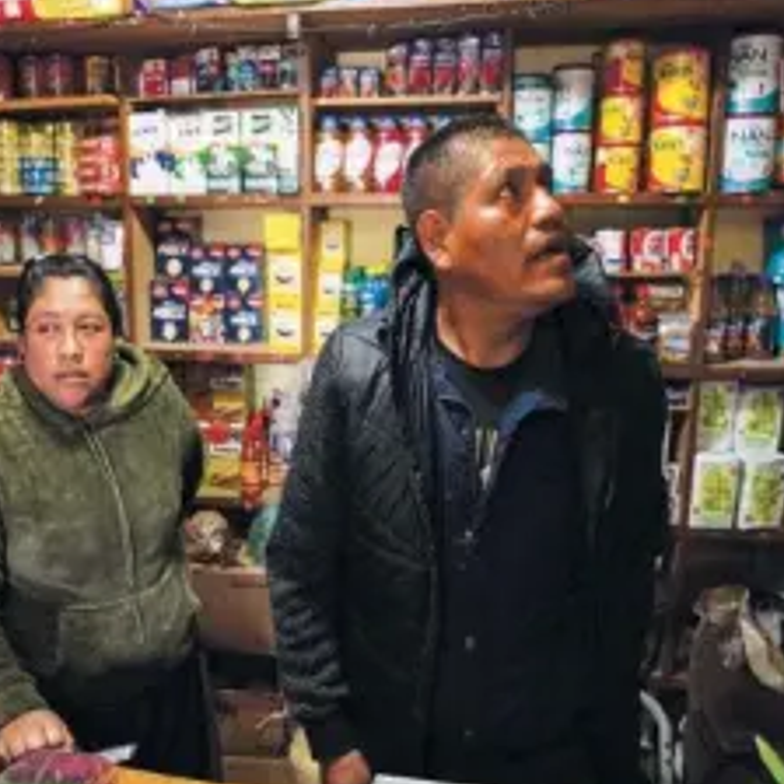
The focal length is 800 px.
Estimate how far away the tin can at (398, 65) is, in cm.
273.0
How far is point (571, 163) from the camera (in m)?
2.615
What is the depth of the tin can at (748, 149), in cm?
250.8
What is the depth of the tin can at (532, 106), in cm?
262.7
